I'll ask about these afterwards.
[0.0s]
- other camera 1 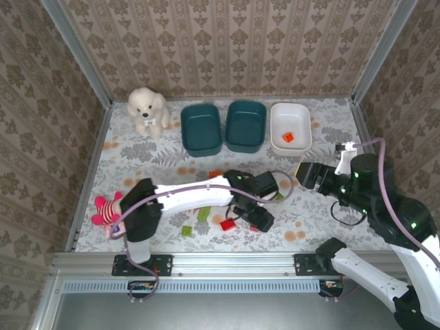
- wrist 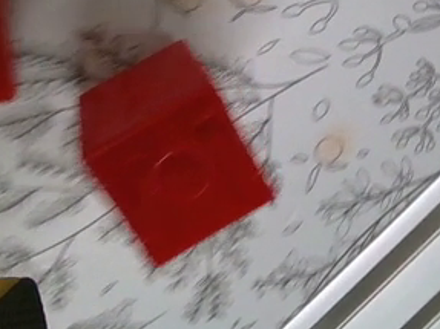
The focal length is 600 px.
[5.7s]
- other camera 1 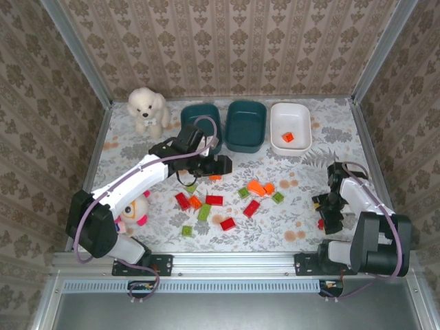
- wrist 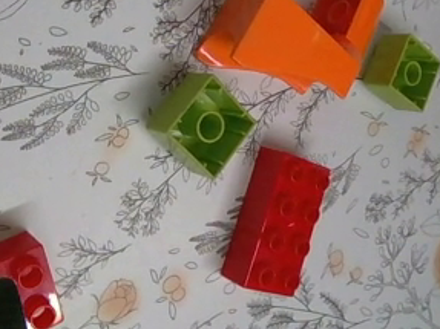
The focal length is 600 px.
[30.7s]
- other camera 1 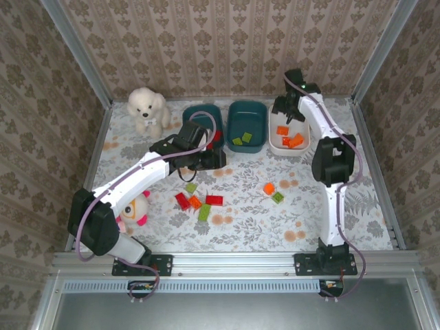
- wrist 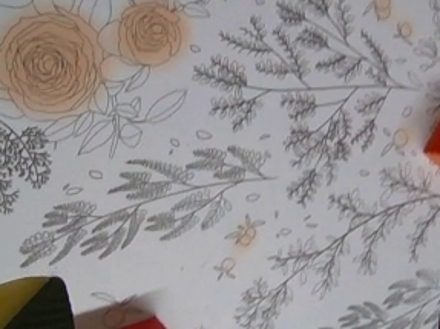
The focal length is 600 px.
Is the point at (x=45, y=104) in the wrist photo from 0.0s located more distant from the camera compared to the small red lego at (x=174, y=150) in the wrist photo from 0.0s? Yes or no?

Yes.

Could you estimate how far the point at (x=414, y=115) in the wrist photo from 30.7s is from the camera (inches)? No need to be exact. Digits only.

12

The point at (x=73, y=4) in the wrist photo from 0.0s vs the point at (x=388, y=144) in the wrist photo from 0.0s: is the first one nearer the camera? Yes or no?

Yes.

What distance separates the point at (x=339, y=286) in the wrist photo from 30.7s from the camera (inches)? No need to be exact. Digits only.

12

